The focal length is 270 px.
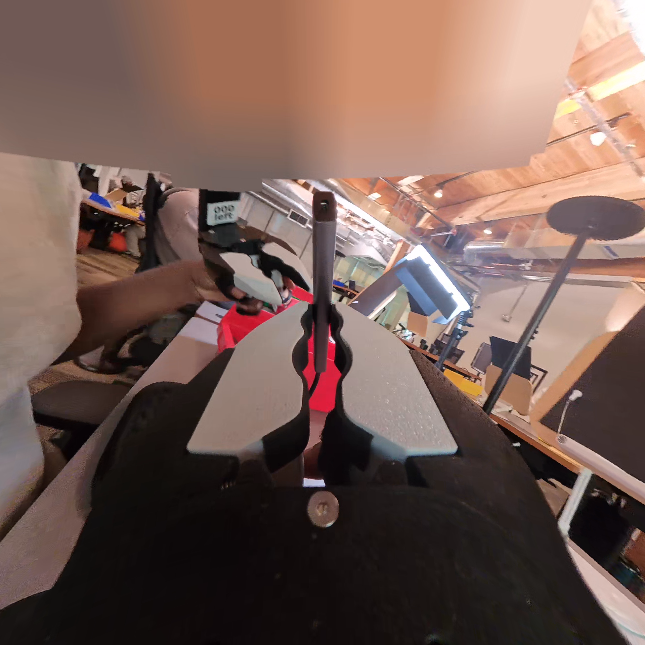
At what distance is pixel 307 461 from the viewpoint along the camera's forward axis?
0.32 metres

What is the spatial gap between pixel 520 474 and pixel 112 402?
44.3 centimetres

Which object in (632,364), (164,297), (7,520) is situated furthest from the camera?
(632,364)

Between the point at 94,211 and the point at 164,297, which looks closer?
the point at 164,297

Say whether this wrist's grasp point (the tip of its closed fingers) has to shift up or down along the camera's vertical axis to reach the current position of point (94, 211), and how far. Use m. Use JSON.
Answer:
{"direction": "up", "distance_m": 1.471}

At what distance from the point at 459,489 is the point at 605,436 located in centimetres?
52.0

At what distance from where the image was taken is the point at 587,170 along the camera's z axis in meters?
3.00

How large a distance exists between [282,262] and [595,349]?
1.846ft

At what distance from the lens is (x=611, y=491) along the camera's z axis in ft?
4.86

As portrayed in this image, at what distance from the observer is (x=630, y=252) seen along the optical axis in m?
2.71

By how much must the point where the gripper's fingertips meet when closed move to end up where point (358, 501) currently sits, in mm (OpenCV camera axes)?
(7, 42, -94)

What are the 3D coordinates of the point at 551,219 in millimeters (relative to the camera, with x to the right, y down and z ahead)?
(1332, -601, 1575)

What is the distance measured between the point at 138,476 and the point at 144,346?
1.12 meters

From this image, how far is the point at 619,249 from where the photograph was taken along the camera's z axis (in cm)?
273.5

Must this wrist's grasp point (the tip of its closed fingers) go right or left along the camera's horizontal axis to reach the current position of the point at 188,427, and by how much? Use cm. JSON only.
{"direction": "left", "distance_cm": 3.4}

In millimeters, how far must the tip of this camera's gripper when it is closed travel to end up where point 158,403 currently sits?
234

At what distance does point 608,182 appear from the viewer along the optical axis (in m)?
2.77

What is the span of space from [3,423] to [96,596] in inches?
9.79

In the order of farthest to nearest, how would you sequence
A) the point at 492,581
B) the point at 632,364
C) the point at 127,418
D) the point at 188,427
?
1. the point at 632,364
2. the point at 127,418
3. the point at 188,427
4. the point at 492,581

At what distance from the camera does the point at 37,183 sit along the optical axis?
0.18m

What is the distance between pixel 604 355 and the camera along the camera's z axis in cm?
45.7

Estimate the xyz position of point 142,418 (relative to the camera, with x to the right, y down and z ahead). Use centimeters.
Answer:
(-16.6, 8.9, 25.0)

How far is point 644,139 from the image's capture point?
8.061 ft

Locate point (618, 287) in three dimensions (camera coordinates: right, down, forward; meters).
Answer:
(4.285, -0.502, 3.911)

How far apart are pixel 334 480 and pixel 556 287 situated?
5.817ft

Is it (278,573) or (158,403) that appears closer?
(278,573)

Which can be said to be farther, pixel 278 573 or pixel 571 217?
pixel 571 217
